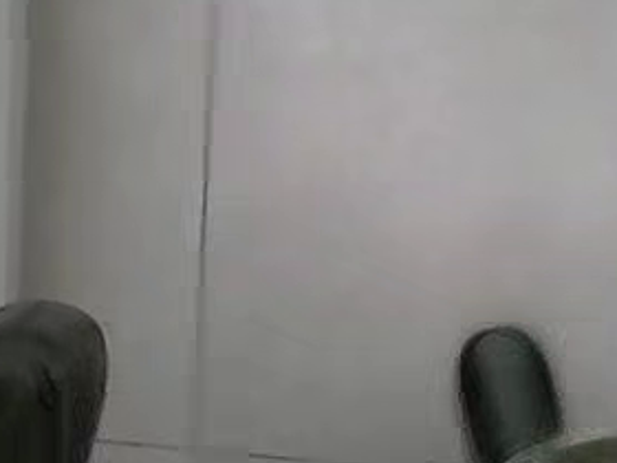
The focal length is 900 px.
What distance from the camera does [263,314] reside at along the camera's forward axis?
641 millimetres

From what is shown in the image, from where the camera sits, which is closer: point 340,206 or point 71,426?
point 71,426

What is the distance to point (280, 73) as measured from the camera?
0.631 meters

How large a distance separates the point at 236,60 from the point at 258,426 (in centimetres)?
26.3

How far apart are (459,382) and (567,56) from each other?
23.8 cm

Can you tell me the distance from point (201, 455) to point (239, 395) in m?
0.054

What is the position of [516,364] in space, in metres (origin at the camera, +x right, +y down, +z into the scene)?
(0.141, 0.091, 0.594)

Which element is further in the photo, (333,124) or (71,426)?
(333,124)

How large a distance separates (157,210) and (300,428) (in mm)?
189

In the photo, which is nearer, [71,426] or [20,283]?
[71,426]

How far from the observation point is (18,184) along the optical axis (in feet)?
2.132

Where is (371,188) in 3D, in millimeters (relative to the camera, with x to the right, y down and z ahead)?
(45, -29, 629)

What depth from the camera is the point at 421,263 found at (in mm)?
629

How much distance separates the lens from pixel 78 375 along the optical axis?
91mm

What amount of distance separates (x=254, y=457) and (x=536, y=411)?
211 millimetres

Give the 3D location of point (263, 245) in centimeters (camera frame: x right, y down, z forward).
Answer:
(-3.2, 1.1, 63.8)

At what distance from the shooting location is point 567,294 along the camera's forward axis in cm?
61.9

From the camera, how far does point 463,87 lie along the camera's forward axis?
2.030 ft

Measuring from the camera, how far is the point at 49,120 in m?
0.642

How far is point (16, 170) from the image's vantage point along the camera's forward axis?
649mm

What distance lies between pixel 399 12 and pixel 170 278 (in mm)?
248
